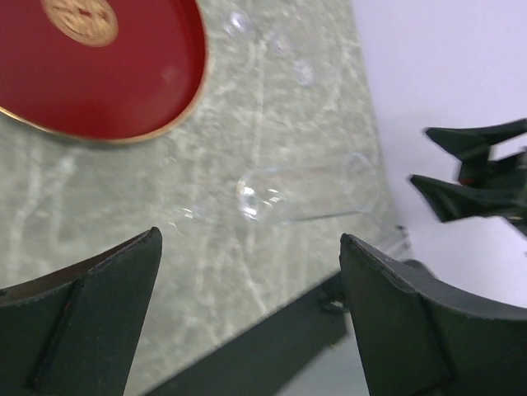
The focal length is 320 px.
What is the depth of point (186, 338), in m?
0.40
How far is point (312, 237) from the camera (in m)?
0.59
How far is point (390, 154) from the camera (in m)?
0.84
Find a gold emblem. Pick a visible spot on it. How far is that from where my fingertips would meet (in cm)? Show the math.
Where the fingertips would meet: pixel (249, 238), depth ≈ 14.9 cm
Gold emblem: pixel (88, 21), depth ≈ 35.5 cm
Forward = object depth - fingertip depth = 35.5 - 14.9 = 20.6 cm
Right of the fingertips ≈ -18.8 cm
Down from the fingertips ≈ -21.7 cm
Straight-line distance = sqrt(forward^2 + right^2 + down^2) = sqrt(20.6^2 + (-18.8)^2 + (-21.7)^2) = 35.3 cm
